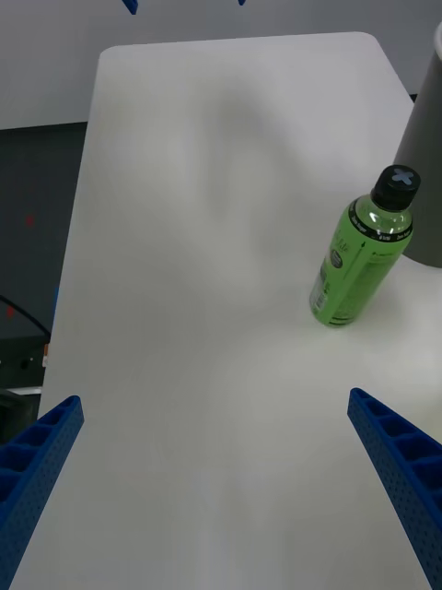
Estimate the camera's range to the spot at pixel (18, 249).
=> In this image, the depth of the spot at pixel (18, 249) is roughly 1.531 meters.
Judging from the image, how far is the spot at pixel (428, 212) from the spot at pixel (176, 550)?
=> Measured in 3D, the distance from the spot at pixel (428, 212) to the spot at pixel (176, 550) is 0.439 meters.
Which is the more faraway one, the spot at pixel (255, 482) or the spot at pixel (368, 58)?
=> Given the spot at pixel (255, 482) and the spot at pixel (368, 58), the farther one from the lens is the spot at pixel (368, 58).
